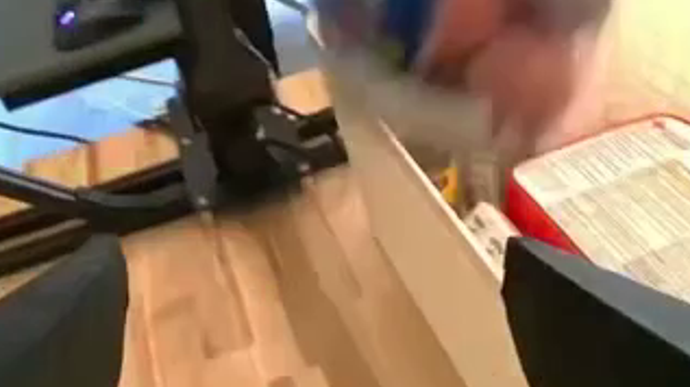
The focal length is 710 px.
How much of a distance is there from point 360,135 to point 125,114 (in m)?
0.488

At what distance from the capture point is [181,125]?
78.8 centimetres

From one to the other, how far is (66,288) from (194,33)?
1.760 ft

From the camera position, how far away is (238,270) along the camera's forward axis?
2.183ft

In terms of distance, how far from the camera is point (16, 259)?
69.8cm

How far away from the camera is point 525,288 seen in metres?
0.104

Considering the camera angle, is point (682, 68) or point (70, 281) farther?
point (682, 68)

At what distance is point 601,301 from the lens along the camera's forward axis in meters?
0.087

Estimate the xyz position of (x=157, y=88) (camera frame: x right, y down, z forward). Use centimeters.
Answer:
(-25.1, -14.1, 91.9)

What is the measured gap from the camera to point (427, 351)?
57.7 cm

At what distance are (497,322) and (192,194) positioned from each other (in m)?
0.417

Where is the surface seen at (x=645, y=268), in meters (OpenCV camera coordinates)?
(0.194, 0.048, 0.491)

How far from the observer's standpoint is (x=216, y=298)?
644 mm

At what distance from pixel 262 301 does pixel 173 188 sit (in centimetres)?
17.7

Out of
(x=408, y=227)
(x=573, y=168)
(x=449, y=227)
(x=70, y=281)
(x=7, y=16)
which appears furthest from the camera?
(x=7, y=16)

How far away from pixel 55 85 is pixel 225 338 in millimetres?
470

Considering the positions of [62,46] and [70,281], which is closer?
[70,281]

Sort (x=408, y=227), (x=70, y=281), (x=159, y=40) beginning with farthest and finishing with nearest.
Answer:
1. (x=159, y=40)
2. (x=408, y=227)
3. (x=70, y=281)

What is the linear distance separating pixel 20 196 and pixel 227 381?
271mm

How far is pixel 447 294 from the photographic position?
467 mm

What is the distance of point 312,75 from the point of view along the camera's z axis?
88.5 cm

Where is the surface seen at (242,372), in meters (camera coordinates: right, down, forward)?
(-0.085, 0.146, 0.583)

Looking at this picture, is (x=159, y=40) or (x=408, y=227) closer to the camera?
(x=408, y=227)
